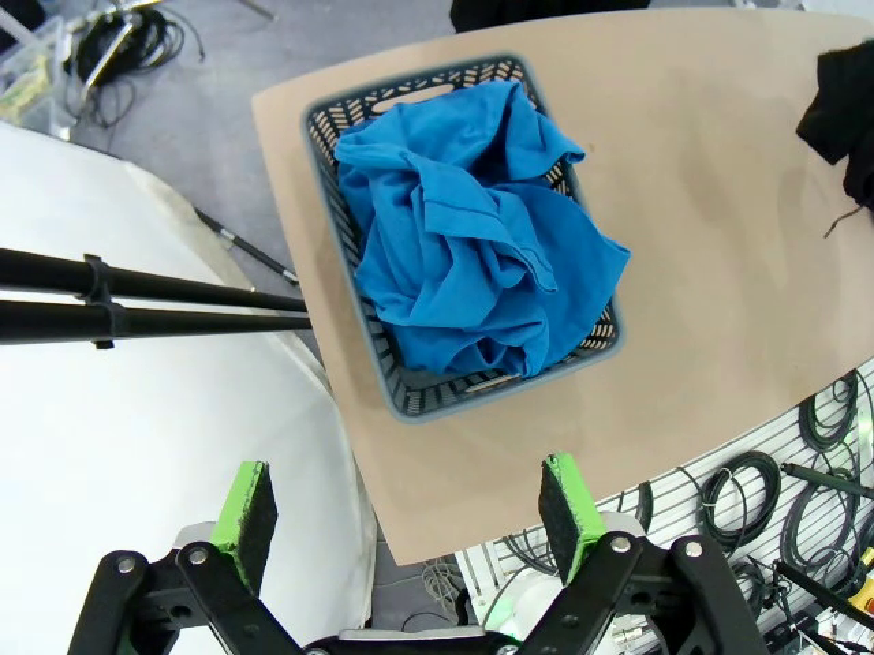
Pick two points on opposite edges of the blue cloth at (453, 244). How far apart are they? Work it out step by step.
Real span ≈ 19.7 cm
Edges: (360, 286), (563, 196)
Span in the image = √((563 − 360)² + (286 − 196)²) = 222 px
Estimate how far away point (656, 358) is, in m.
0.56
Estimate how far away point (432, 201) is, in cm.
33.5
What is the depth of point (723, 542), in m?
0.70
